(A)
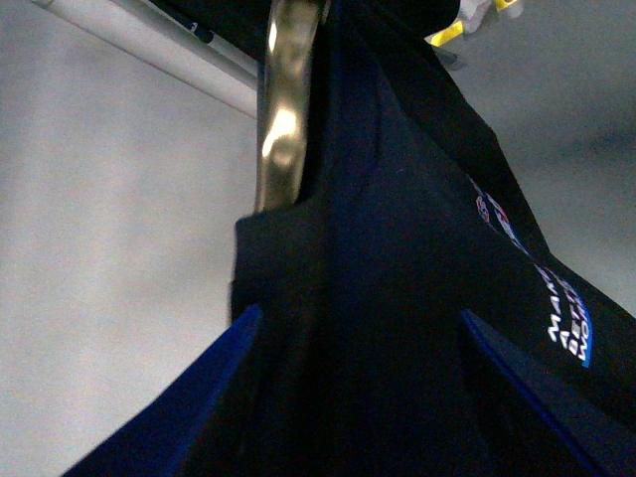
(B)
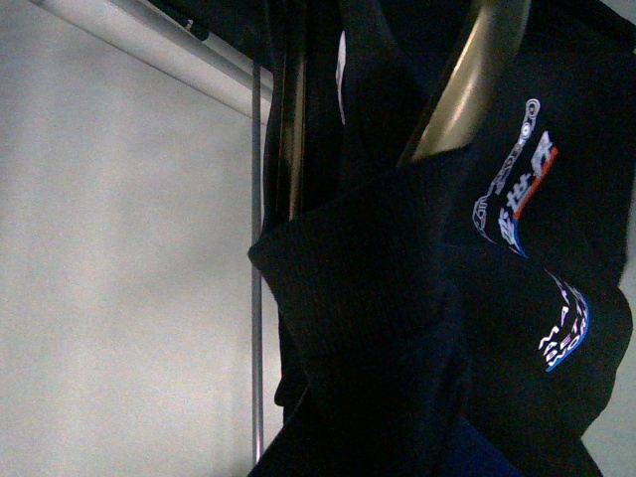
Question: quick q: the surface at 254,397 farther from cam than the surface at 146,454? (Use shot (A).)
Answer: yes

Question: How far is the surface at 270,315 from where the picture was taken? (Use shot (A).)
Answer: about 10.2 centimeters

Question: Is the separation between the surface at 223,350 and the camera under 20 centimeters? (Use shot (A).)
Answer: yes

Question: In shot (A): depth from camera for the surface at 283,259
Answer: about 10.7 centimeters

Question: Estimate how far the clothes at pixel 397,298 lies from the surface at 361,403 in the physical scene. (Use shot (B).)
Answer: about 1.8 centimeters

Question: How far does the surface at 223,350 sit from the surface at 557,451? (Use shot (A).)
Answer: about 6.2 centimeters

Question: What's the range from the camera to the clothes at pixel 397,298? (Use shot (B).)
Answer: about 5.9 centimeters

